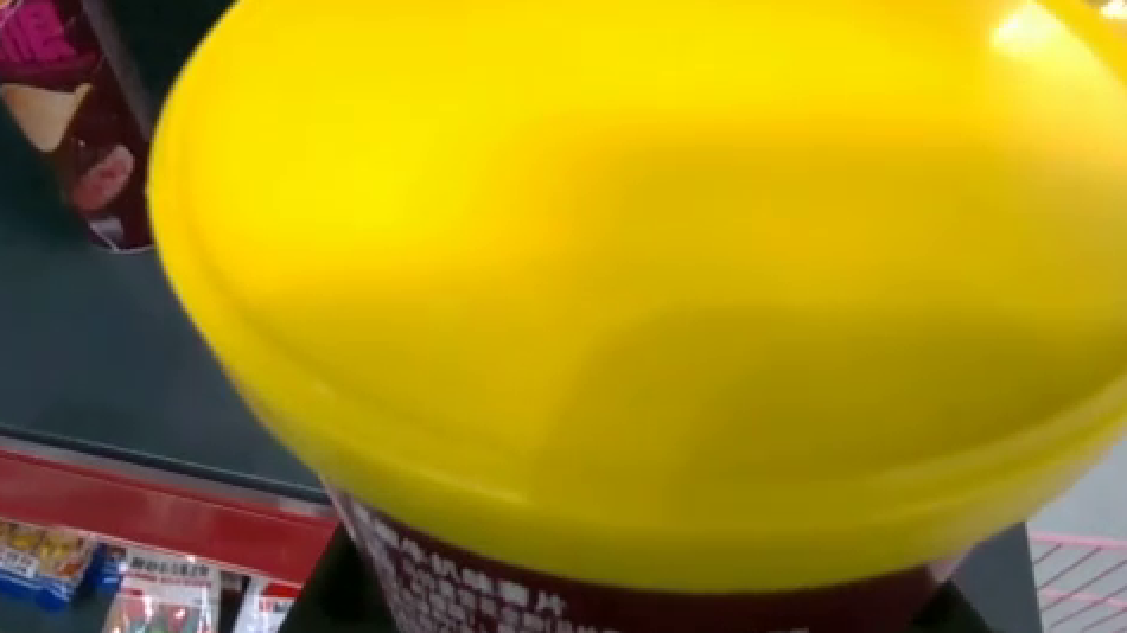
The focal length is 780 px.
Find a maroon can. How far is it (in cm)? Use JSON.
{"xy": [39, 36], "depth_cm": 33.6}
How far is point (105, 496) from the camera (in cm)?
35.1
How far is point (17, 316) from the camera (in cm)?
41.0
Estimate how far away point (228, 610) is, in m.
0.720
